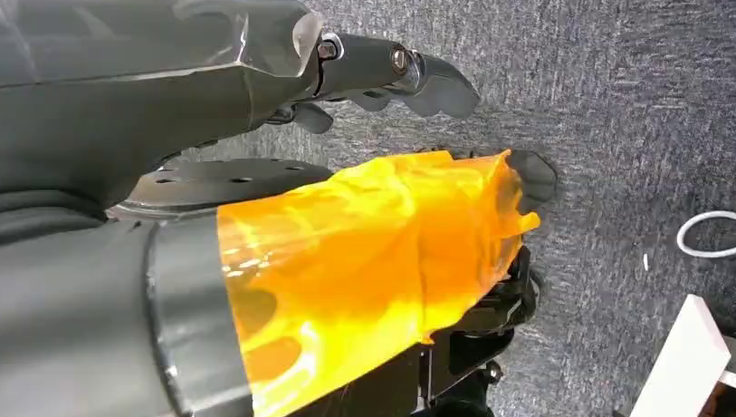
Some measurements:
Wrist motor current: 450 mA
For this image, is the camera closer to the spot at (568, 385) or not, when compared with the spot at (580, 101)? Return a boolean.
false

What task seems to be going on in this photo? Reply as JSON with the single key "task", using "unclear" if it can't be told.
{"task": "unclear"}

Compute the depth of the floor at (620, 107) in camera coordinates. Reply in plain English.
Seen from the camera, the floor at (620, 107) lies at a depth of 454 mm.

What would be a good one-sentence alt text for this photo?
Dark robotic hand parts and a bright orange, see-through film are seen over a speckled grey surface.

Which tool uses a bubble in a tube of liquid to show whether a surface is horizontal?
A spirit level shows whether a surface is horizontal.

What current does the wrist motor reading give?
The wrist motor current is 450 mA.

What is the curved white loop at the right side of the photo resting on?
The white loop is on the grey, carpet-like surface.

